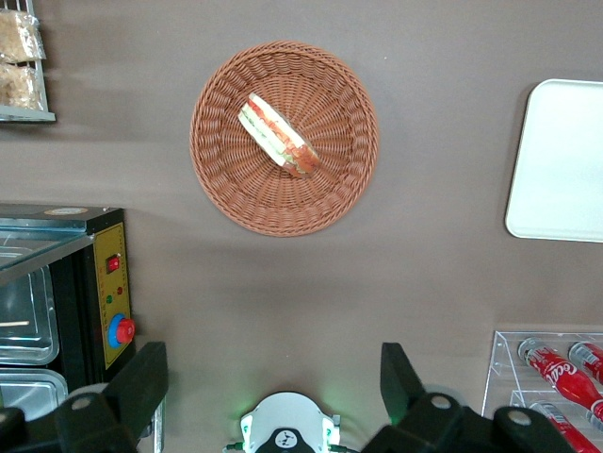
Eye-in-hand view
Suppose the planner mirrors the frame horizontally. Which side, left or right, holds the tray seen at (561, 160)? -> Left.
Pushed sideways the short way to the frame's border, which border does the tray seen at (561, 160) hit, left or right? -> Right.
